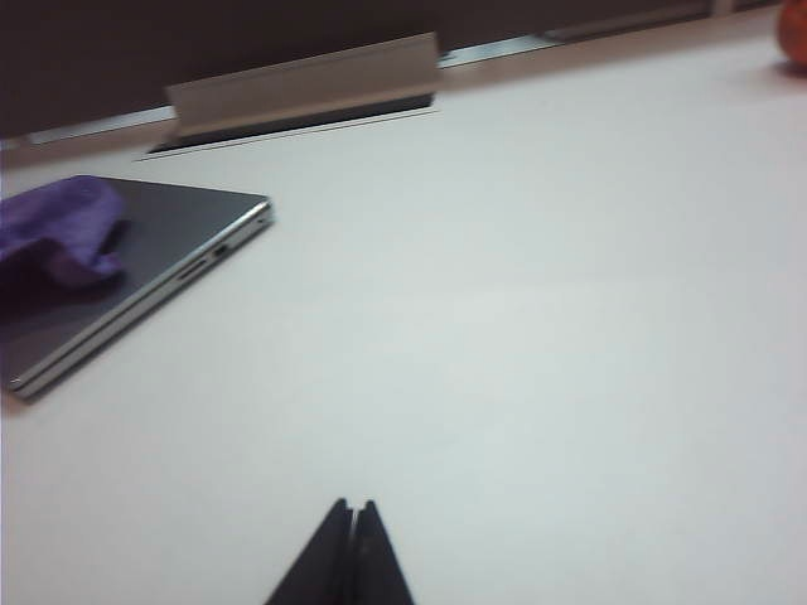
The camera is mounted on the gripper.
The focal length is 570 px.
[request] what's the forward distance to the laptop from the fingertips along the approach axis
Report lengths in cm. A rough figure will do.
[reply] 36 cm.
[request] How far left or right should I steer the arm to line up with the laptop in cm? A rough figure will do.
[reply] Left by 19 cm.
